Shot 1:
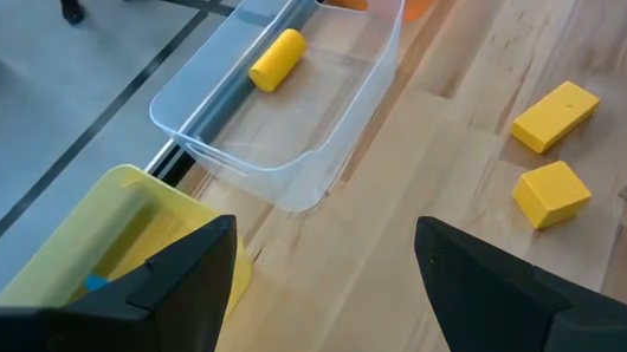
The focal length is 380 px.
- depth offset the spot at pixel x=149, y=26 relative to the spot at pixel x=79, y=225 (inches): 71
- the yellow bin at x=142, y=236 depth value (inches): 13
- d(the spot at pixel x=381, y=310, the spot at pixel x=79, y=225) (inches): 9
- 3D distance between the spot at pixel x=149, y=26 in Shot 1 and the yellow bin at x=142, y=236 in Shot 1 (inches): 83
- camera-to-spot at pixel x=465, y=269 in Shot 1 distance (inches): 3
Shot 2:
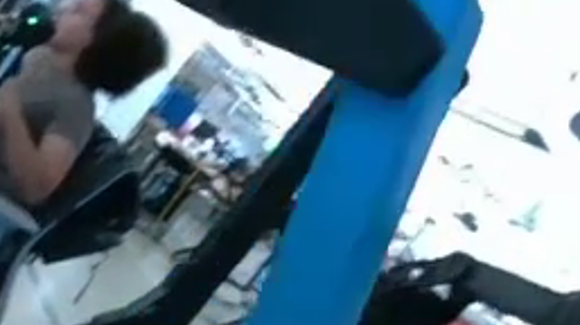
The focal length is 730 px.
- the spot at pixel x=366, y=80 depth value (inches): 6
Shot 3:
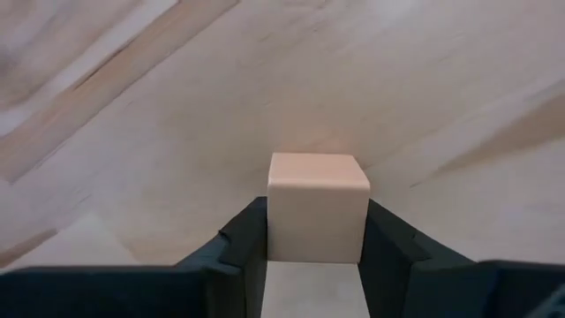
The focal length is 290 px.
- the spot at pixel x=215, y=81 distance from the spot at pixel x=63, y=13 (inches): 2
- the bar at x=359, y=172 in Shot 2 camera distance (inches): 6
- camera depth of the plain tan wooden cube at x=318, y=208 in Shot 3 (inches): 3
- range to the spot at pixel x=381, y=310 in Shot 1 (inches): 10
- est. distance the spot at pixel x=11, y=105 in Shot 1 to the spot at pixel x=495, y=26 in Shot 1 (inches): 94
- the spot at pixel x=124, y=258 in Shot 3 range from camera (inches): 5
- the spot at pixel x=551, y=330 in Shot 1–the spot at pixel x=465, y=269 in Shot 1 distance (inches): 1
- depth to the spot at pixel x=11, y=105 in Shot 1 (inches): 76
